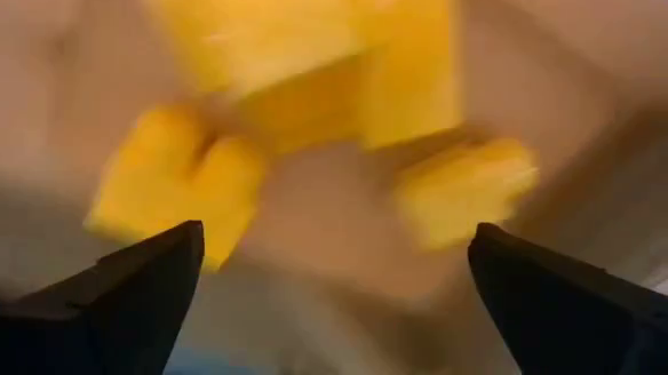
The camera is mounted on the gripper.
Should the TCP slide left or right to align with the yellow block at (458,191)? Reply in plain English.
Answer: In the photo, the yellow block at (458,191) is found to the right of the gripper.
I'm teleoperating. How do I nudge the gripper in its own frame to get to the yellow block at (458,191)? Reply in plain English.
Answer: In the gripper's frame, the offset from the fingertips to the yellow block at (458,191) is 7.0 cm to the right, 2.2 cm down and 8.0 cm forward.
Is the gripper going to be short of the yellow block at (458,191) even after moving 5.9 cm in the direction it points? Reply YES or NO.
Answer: YES
